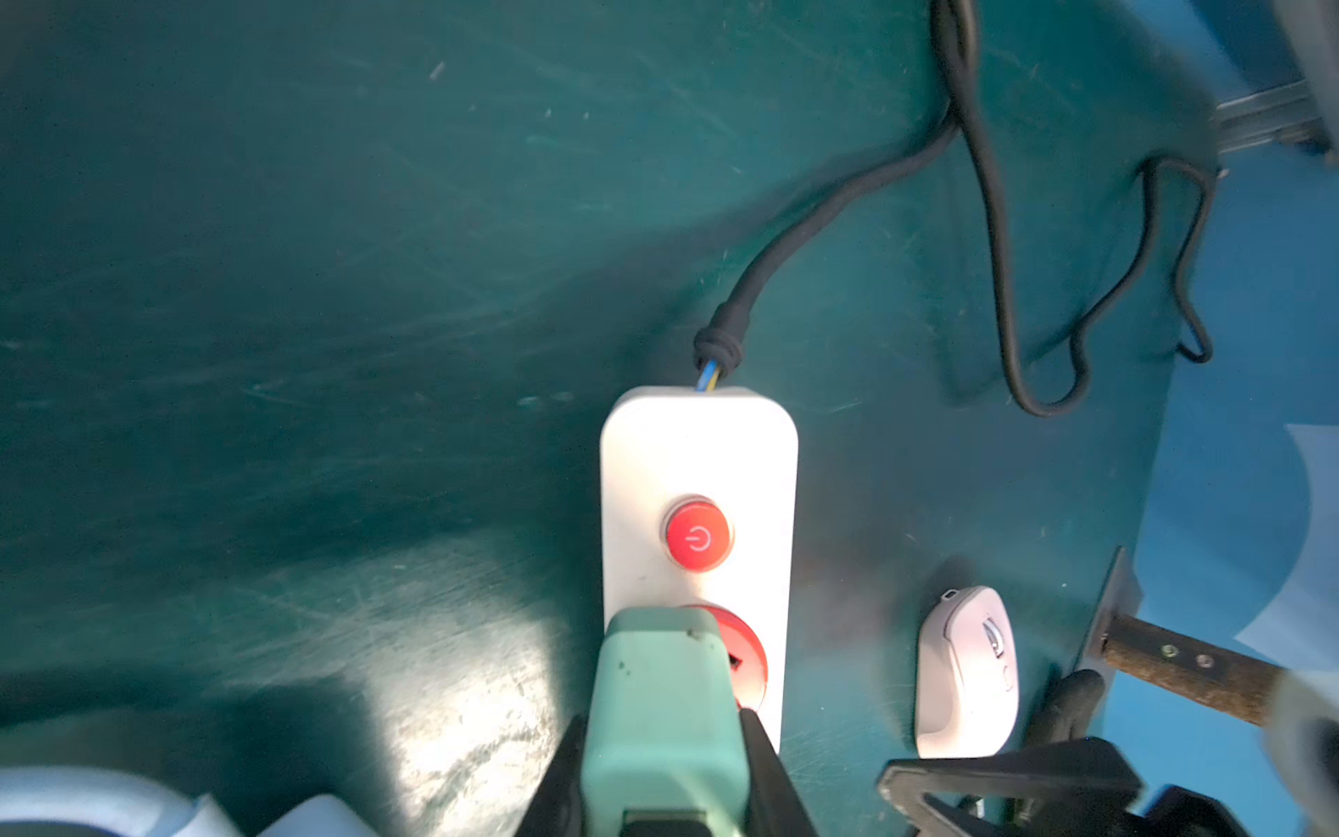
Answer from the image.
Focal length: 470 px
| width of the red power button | 0.5 inches |
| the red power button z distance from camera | 4.1 inches |
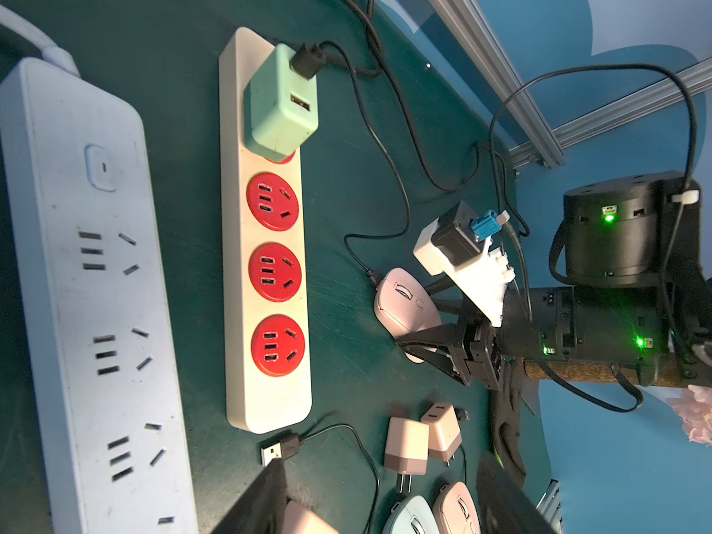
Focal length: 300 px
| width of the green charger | 1.8 inches |
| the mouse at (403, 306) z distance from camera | 11.8 inches |
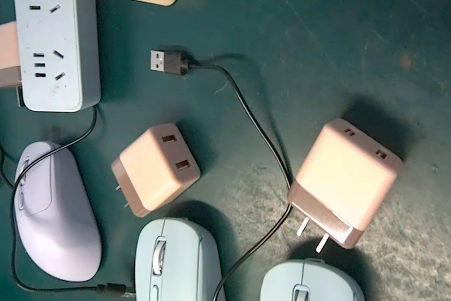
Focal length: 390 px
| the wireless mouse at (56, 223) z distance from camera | 11.4 inches |
